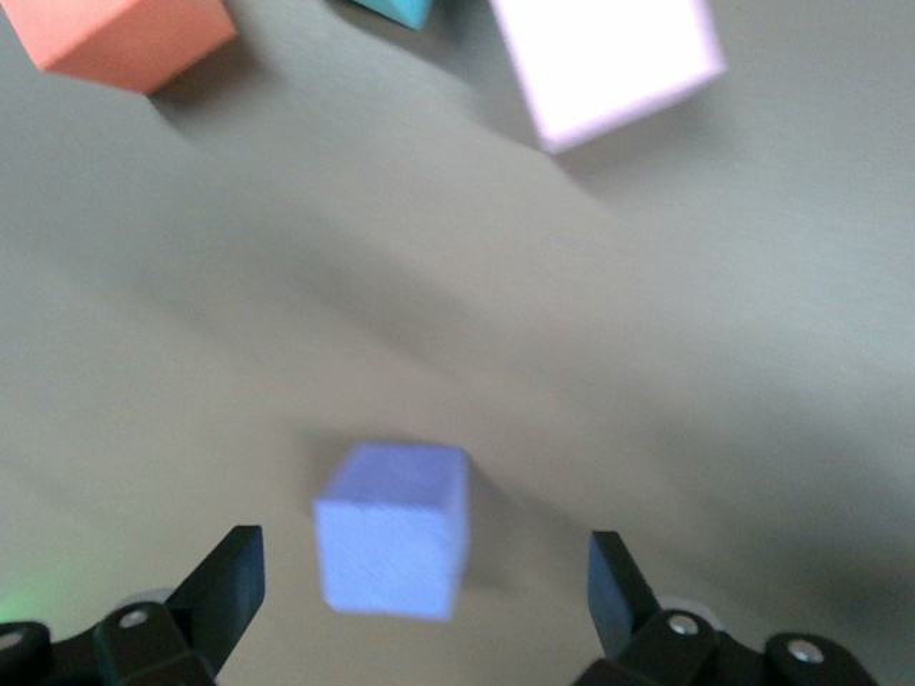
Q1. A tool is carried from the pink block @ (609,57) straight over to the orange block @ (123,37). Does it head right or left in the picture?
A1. left

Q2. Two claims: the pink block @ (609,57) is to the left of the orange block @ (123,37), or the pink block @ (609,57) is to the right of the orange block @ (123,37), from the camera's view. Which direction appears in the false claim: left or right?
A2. left

